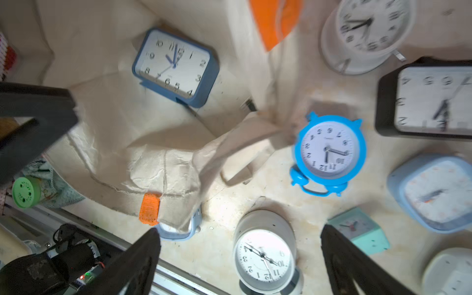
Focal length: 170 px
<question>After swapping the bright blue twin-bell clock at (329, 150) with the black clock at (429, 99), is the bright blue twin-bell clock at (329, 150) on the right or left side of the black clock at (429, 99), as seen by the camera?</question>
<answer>right</answer>
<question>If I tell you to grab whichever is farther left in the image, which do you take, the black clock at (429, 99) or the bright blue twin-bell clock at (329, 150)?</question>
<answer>the bright blue twin-bell clock</answer>
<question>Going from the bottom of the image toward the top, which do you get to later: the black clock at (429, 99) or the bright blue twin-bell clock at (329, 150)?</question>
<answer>the black clock</answer>
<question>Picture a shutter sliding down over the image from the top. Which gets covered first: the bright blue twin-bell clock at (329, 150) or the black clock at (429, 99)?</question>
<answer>the black clock</answer>
